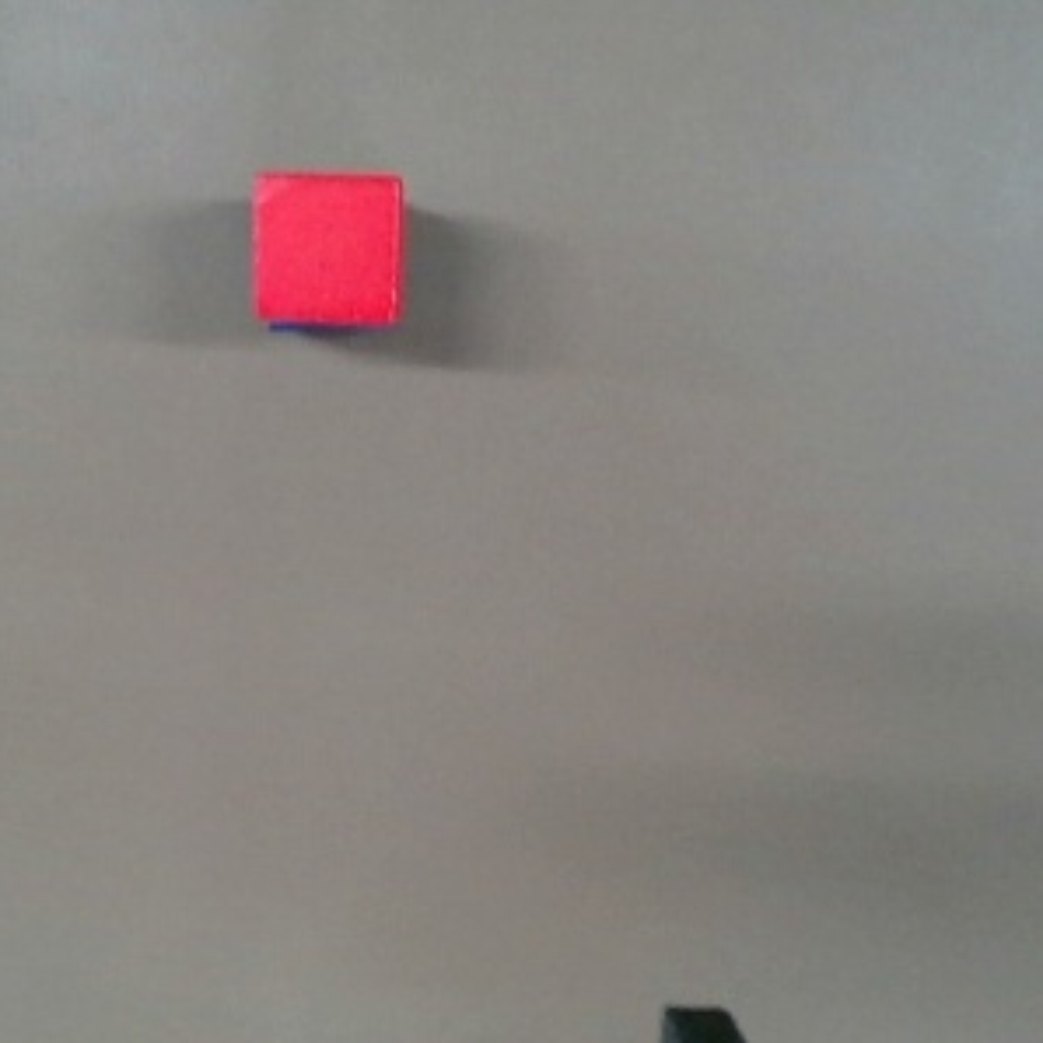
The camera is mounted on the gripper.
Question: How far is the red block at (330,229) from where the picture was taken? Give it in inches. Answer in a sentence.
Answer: The distance between the lens and the red block at (330,229) is 17.9 in.

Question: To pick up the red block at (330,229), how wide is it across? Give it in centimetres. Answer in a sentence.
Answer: The red block at (330,229) is approximately 4.9 cm in width.

